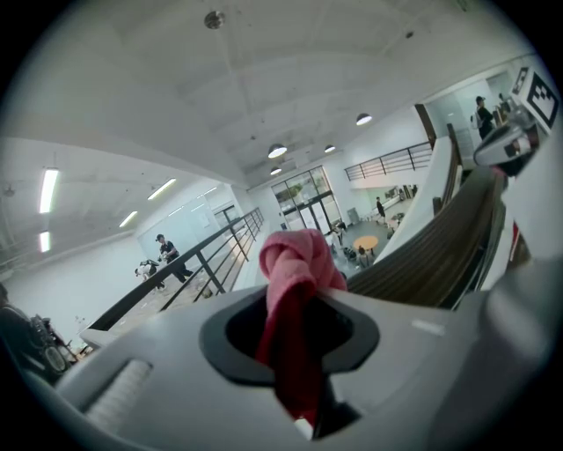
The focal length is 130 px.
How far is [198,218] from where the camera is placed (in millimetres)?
4334

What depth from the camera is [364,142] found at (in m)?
5.179

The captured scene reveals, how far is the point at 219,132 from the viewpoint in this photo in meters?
3.278

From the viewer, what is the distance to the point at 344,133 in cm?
562.8

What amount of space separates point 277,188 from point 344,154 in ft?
14.872

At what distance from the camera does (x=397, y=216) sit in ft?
17.646

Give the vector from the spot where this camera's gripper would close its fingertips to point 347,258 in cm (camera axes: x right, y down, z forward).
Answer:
(277.7, 169.2, 516.8)

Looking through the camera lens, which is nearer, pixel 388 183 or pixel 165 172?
pixel 165 172

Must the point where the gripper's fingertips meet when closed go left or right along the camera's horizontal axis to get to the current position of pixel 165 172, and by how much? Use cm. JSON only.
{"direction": "left", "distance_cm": 383.6}

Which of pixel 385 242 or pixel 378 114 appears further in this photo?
pixel 385 242

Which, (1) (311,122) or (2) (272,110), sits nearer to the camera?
(2) (272,110)

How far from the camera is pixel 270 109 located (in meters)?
3.246

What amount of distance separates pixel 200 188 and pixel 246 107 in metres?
3.182

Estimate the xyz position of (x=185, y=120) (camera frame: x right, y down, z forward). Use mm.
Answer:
(-1721, -1732, 1693)

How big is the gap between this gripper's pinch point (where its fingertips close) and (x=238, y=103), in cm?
390.9

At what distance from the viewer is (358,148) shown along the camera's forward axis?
18.882 ft

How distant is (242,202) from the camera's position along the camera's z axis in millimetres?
5035

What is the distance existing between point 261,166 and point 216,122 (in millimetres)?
4249

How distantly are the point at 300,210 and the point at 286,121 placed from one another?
506.0 cm

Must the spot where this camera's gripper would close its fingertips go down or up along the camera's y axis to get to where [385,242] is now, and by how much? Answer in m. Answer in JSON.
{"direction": "down", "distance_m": 1.015}

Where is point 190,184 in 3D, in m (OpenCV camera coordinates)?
(-3.463, -1.268, 4.306)

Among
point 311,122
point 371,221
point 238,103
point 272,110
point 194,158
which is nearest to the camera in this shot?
point 194,158

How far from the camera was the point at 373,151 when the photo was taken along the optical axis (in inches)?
192.62

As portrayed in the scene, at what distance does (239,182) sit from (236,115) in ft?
7.877

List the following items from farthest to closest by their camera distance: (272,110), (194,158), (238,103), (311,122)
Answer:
(311,122), (272,110), (238,103), (194,158)

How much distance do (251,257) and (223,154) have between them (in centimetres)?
331.5

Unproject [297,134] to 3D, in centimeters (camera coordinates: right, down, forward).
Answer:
(66.0, -370.0, 524.7)
